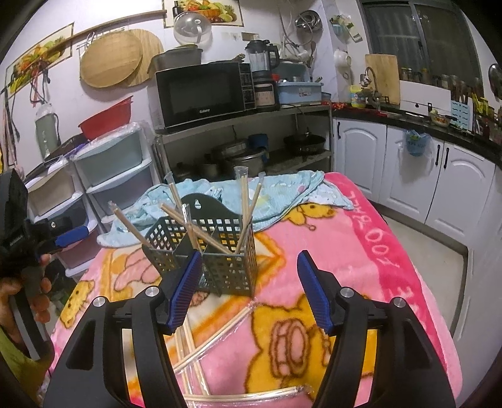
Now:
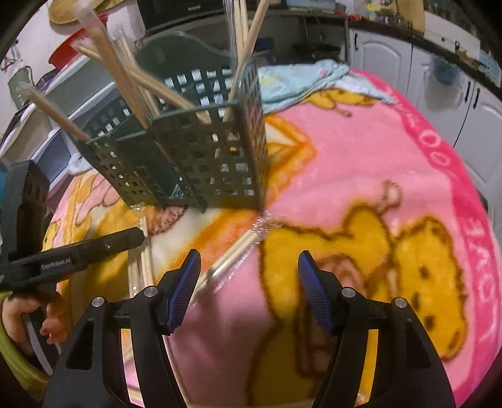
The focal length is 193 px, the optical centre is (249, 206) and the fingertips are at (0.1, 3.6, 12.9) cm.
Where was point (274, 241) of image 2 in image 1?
[259, 312]
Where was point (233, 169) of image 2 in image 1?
[238, 272]
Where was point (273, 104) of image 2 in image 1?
[263, 222]
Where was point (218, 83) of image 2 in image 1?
[230, 227]
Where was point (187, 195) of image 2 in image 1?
[211, 286]
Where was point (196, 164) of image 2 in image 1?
[218, 268]
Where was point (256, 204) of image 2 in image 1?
[249, 293]
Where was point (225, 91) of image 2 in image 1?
[234, 232]
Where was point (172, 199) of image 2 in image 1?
[201, 288]
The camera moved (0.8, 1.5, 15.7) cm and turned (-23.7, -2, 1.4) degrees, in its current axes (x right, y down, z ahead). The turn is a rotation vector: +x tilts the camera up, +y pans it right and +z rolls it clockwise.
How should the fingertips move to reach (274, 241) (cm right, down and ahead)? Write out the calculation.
Same point in image 1: (259, 312)
Lens distortion: too large to triangulate
Estimated depth ≈ 15.6 cm
Right of the camera = (x − centre x) × depth / focal length = (274 − 249) × 15.6 / 193 = 2.0 cm
Down from the camera = (y − centre y) × depth / focal length = (241 − 206) × 15.6 / 193 = 2.8 cm
Offset = (right, down, depth) − fingertips = (2.0, 2.8, 15.6) − (0.1, 3.6, 12.9) = (1.9, -0.8, 2.7) cm
Between the fingers? no
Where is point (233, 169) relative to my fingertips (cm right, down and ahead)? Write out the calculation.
Same point in image 1: (238, 272)
Lens distortion: too large to triangulate
Estimated depth ≈ 13.7 cm
Right of the camera = (x − centre x) × depth / focal length = (233 − 249) × 13.7 / 193 = -1.1 cm
Down from the camera = (y − centre y) × depth / focal length = (169 − 206) × 13.7 / 193 = -2.6 cm
Offset = (right, down, depth) − fingertips = (-1.1, -2.6, 13.7) − (0.1, 3.6, 12.9) = (-1.2, -6.2, 0.8) cm
Between the fingers? no
